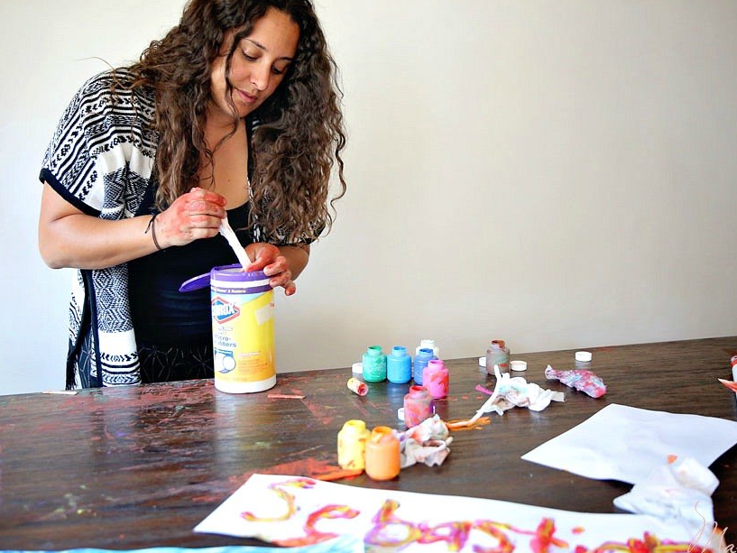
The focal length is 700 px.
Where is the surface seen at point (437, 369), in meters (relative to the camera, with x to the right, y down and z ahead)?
(0.12, 0.17, 1.25)

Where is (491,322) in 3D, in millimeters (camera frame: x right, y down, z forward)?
(429, 161, 2445)

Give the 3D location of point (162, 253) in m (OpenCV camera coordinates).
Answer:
(-0.43, -0.05, 1.46)

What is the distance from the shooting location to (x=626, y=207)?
8.24ft

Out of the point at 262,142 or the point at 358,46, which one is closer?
the point at 262,142

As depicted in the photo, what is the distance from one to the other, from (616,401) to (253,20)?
39.5 inches

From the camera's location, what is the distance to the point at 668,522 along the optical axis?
844 millimetres

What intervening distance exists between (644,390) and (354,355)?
1155 millimetres

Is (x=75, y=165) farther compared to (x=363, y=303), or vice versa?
(x=363, y=303)

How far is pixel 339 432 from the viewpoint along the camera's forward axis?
1057 mm

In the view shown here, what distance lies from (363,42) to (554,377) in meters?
1.27

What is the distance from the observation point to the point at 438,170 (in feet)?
7.54

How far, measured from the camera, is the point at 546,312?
2500mm

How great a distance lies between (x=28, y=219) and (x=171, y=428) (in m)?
1.15

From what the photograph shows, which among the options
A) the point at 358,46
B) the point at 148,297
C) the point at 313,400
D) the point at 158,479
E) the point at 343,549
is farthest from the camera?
the point at 358,46

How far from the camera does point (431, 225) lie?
2323 millimetres

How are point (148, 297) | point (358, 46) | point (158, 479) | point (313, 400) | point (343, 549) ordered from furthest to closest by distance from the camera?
point (358, 46)
point (148, 297)
point (313, 400)
point (158, 479)
point (343, 549)

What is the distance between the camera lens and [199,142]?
4.73 ft

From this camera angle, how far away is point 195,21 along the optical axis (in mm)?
1408

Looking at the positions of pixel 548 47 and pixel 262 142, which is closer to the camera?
pixel 262 142

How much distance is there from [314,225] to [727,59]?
1.79 m

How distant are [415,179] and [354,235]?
27cm

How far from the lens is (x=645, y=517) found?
2.81ft
